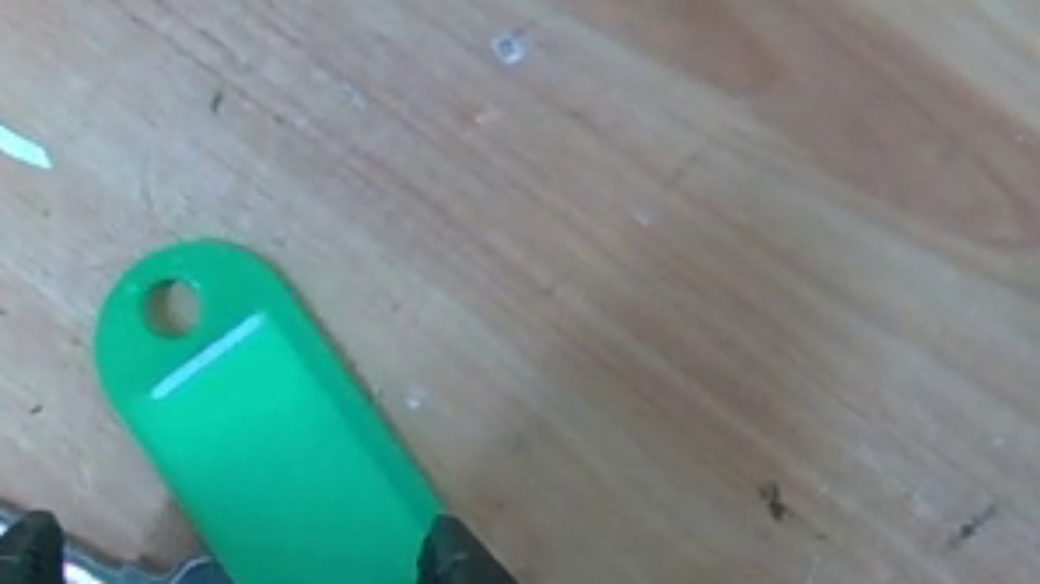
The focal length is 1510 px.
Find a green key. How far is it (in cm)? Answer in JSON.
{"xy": [306, 501], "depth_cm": 15.7}
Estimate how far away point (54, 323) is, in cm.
16.7
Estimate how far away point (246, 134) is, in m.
0.16
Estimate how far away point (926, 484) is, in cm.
14.6
